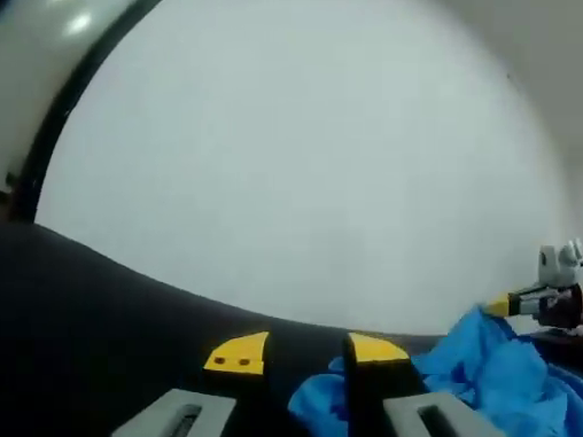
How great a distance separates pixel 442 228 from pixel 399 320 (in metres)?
0.275

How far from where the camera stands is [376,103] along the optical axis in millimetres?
551

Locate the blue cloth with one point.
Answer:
[517,393]

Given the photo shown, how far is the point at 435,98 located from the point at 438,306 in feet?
2.133

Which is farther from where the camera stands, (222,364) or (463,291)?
(463,291)

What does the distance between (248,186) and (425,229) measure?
445 mm

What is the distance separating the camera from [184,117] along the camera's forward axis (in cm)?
44.3

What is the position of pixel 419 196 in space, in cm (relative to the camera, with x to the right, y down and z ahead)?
(32.5, -5.9, 55.8)

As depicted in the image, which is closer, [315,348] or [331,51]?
[315,348]

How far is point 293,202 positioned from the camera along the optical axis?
0.484 m

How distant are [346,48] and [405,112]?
25.0cm

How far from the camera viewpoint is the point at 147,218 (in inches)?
16.39

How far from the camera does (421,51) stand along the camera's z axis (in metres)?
0.628

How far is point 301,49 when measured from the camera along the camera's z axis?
51.4 centimetres

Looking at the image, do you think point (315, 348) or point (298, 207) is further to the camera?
point (298, 207)

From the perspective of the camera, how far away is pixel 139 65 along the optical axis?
1.369 feet

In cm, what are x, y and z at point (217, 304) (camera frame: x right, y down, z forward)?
(-13.8, 15.5, 41.2)

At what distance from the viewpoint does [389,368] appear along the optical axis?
0.069 meters
